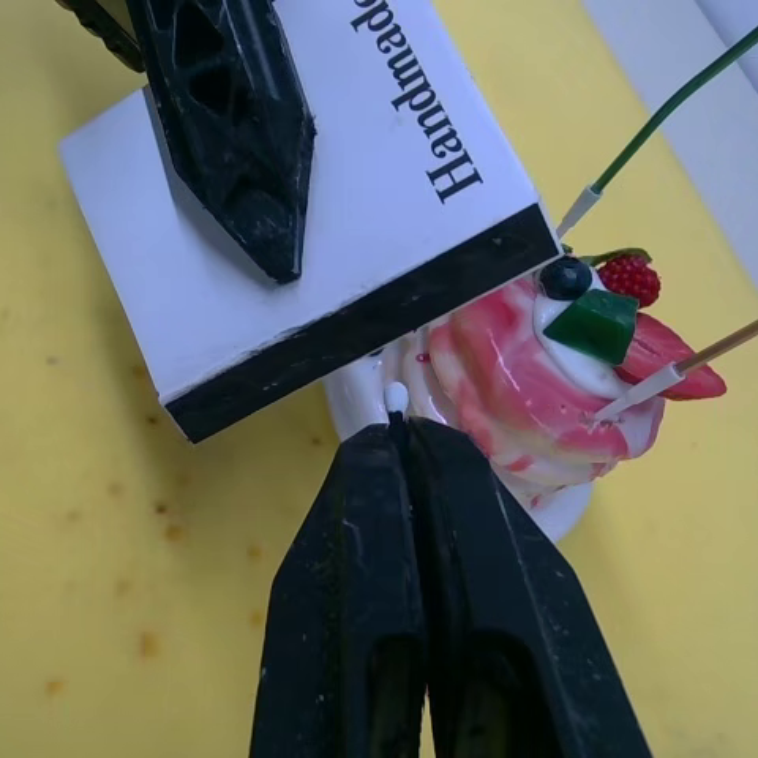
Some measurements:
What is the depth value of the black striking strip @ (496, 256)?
11.4cm
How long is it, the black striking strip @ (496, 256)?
8.2cm
